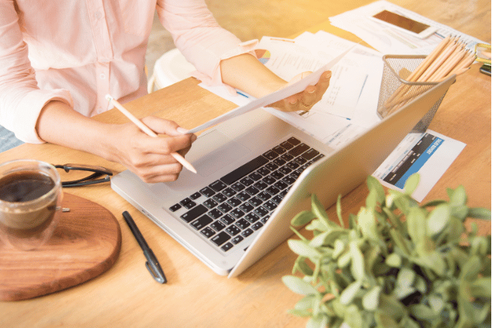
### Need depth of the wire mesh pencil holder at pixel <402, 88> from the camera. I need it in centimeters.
76.6 cm

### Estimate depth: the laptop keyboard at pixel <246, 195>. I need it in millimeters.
632 mm

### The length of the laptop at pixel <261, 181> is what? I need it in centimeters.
34.4 cm

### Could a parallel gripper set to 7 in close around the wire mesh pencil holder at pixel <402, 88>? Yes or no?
yes

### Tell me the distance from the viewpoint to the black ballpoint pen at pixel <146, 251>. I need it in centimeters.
57.4 cm

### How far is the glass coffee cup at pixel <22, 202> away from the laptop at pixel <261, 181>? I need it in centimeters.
25.7 cm

